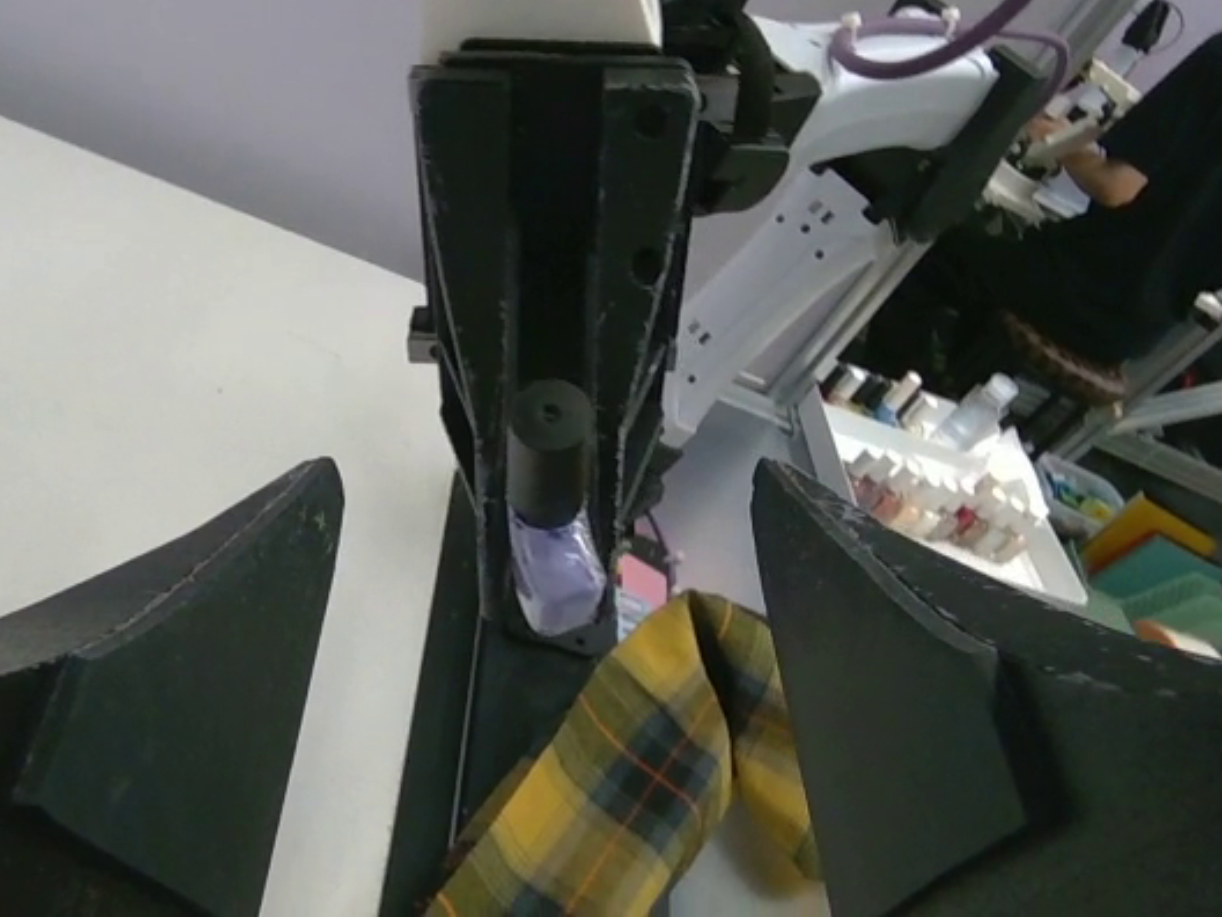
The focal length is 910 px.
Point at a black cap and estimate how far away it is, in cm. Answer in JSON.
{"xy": [551, 436], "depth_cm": 15.9}
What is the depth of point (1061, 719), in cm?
6.0
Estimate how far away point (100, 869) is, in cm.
7.5
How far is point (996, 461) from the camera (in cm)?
93.5
